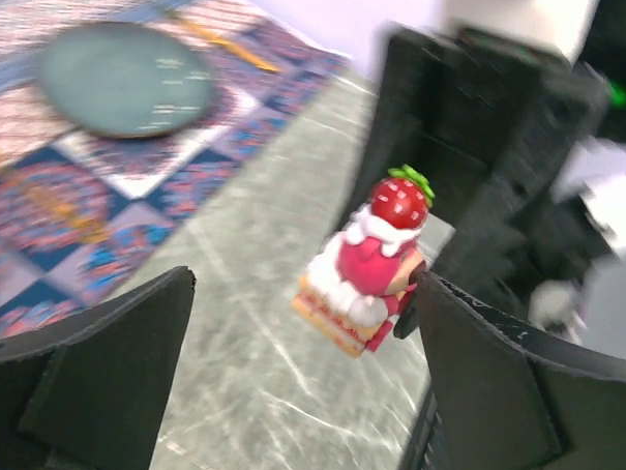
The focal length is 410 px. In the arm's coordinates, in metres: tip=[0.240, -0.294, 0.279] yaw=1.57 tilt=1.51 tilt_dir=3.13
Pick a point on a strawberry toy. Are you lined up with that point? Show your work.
Strawberry toy: pixel (400, 199)
Going straight down, the gripper lands at: (229, 417)
Offset right in the image ≈ 0.025 m
Offset up in the image ≈ 0.018 m
Image right, in the arm's axes = (cos(yaw), sin(yaw)) = (cos(1.57), sin(1.57)) = (0.001, 1.000)
Image up, in the arm's axes = (-sin(yaw), cos(yaw)) = (-1.000, 0.001)
Move = offset right * image right + offset up * image up = 0.025 * (0.001, 1.000) + 0.018 * (-1.000, 0.001) = (-0.018, 0.025) m
Target = tip + move = (0.240, -0.294) + (-0.018, 0.025) = (0.222, -0.269) m
Length of the move = sqrt((-0.018)^2 + 0.025^2) = 0.031 m
Lined up (within 0.02 m)? 0.031 >= 0.02, so no
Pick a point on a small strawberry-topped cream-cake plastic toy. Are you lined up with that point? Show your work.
Small strawberry-topped cream-cake plastic toy: pixel (357, 284)
Going straight down, the gripper lands at: (229, 417)
Offset right in the image ≈ 0.021 m
Offset up in the image ≈ 0.001 m
Image right, in the arm's axes = (cos(yaw), sin(yaw)) = (cos(1.57), sin(1.57)) = (0.001, 1.000)
Image up, in the arm's axes = (-sin(yaw), cos(yaw)) = (-1.000, 0.001)
Move = offset right * image right + offset up * image up = 0.021 * (0.001, 1.000) + 0.001 * (-1.000, 0.001) = (-0.001, 0.021) m
Target = tip + move = (0.240, -0.294) + (-0.001, 0.021) = (0.239, -0.273) m
Length of the move = sqrt((-0.001)^2 + 0.021^2) = 0.021 m
Lined up (within 0.02 m)? 0.021 >= 0.02, so no
